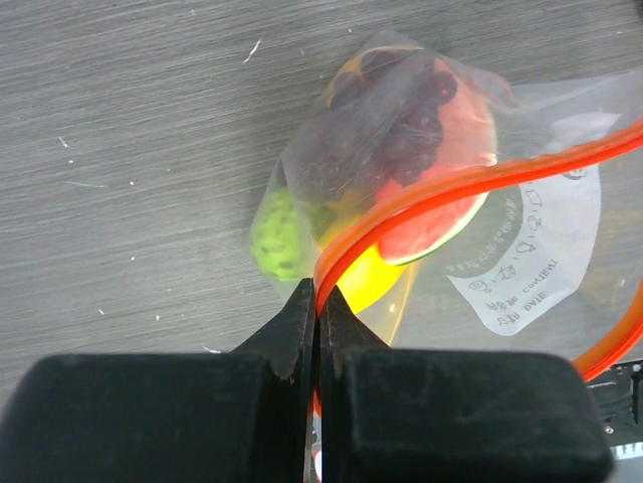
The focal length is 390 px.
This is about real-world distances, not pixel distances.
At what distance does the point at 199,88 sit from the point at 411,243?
226mm

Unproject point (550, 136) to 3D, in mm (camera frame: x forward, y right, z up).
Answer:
(349, 204, 95)

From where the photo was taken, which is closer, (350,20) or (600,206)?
(350,20)

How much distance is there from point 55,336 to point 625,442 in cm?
64.2

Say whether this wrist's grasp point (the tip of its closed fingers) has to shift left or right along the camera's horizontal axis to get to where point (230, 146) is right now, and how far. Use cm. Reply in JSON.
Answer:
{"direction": "left", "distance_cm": 7.9}

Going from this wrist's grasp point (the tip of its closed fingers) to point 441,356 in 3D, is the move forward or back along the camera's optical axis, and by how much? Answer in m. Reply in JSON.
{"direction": "back", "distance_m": 0.115}

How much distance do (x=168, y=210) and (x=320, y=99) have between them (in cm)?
17.3

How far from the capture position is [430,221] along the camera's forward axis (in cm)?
24.7

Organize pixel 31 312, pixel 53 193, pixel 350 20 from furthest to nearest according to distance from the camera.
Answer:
pixel 31 312, pixel 53 193, pixel 350 20

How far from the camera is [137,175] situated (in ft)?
1.170

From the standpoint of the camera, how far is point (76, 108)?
1.111 feet

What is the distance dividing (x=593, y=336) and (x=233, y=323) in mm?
378

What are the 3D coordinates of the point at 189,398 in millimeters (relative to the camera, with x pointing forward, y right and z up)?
(32, -11, -13)

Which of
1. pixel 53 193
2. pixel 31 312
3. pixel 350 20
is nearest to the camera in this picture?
pixel 350 20

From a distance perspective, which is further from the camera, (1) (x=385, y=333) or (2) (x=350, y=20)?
(1) (x=385, y=333)

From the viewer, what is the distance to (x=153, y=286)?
38.9 centimetres

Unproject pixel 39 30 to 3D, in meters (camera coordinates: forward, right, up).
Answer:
(0.321, -0.232, 0.175)

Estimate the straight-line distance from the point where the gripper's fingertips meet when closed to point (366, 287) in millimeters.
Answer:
133

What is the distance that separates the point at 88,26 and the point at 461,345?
17.85 inches

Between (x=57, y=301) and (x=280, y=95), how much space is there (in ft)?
0.985

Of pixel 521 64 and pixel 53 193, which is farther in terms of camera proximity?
pixel 53 193

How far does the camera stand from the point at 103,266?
38.1 cm

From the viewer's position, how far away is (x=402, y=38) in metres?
0.327

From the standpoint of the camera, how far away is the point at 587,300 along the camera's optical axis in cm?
40.0

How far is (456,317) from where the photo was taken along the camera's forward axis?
40.4 centimetres

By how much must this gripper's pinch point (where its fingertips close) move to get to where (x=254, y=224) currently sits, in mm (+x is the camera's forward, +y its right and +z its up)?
(196, -56, 33)

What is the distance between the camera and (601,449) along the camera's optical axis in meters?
0.030
